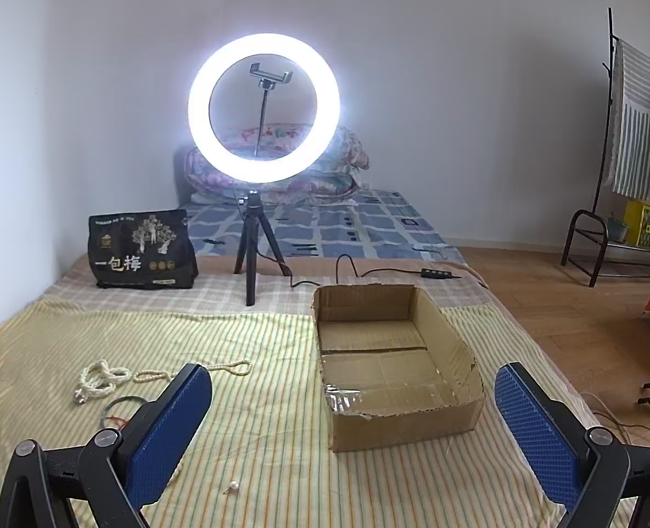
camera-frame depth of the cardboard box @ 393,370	42 centimetres
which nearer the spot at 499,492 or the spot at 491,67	the spot at 499,492
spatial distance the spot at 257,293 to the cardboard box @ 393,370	31 centimetres
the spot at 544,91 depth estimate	151 centimetres
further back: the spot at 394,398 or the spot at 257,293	the spot at 257,293
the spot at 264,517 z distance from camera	23 centimetres
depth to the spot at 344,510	24 centimetres
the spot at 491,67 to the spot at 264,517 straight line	207 centimetres
